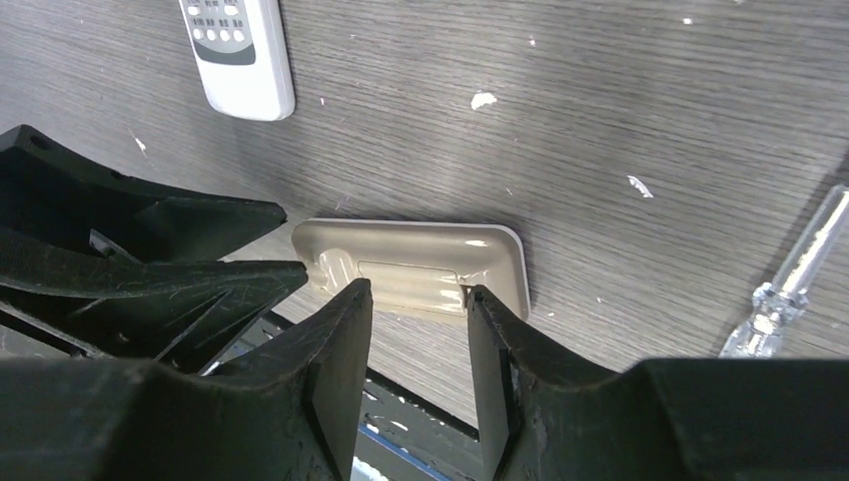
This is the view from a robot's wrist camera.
- what's the forward distance to the white remote from the fingertips along the approach axis
(Unit: inches)
= 4.4
- So if I just push forward from here, do I pass within 1 in of the white remote? Write 1 for yes and 0 for no.
= 0
